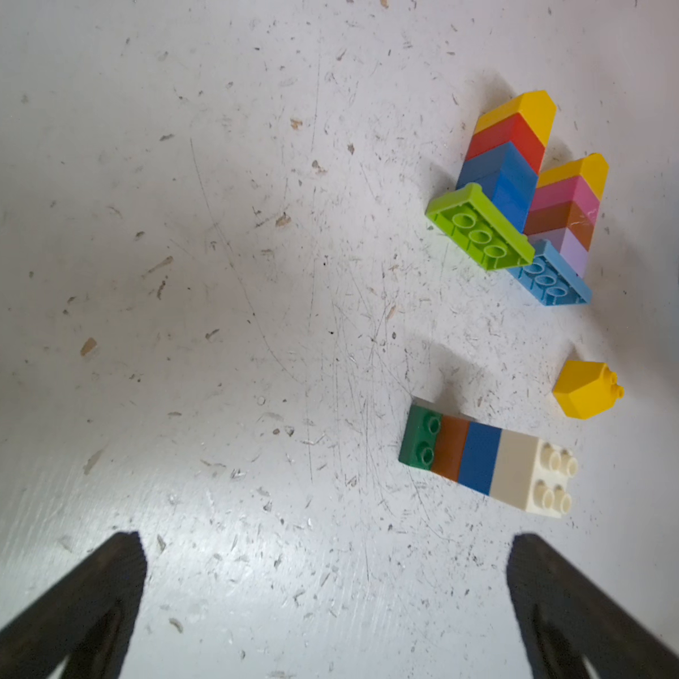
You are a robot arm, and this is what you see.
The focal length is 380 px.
Tell me if the white lego brick seen at (533, 465) is wider than 50 millimeters. Return a boolean.

false

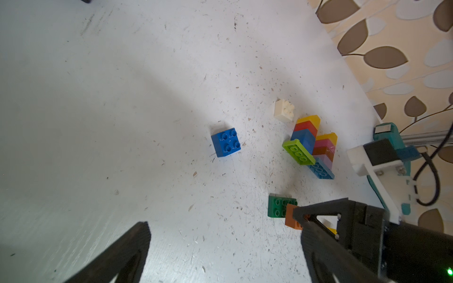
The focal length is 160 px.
Tell me if the blue square brick seen at (225, 140) is wider than 50 millimeters. Return a boolean.

false

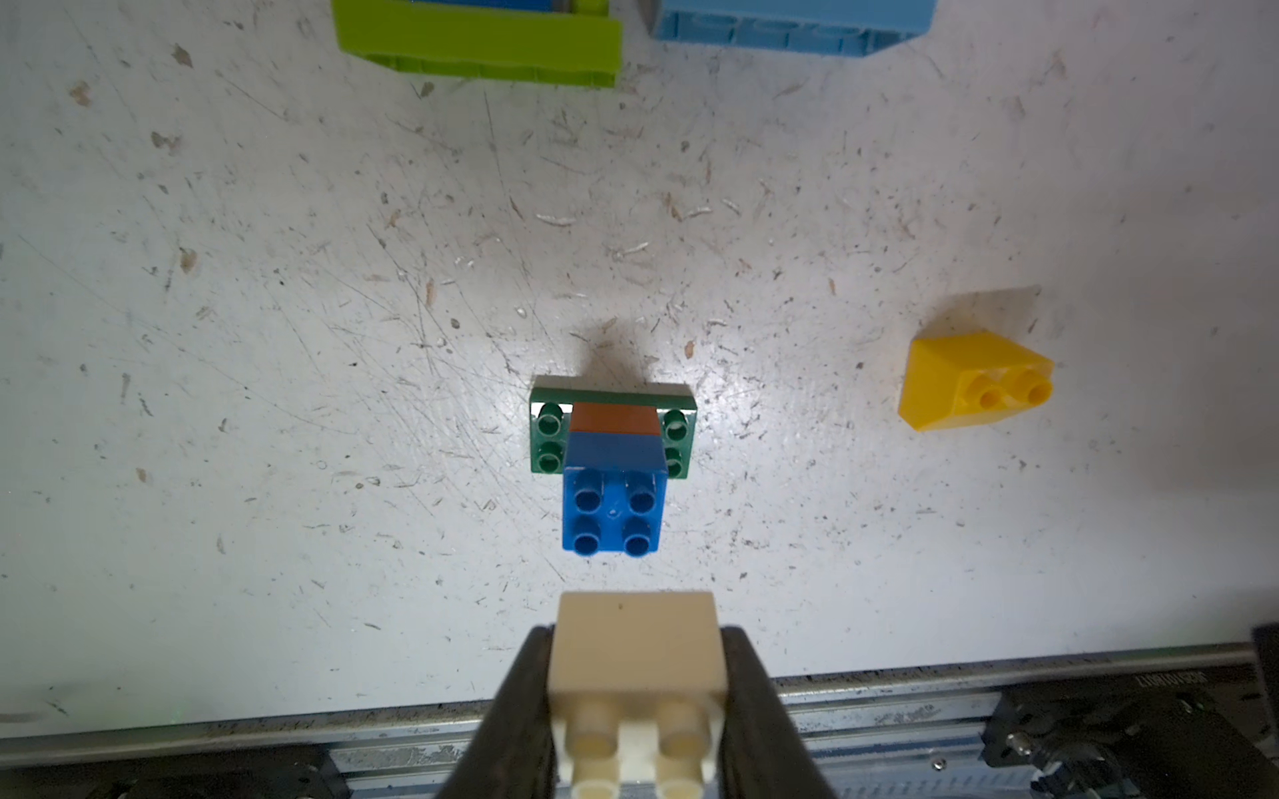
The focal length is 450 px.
Tell me if the blue brick seen at (615, 464) is wider than 70 millimeters. Return a boolean.

false

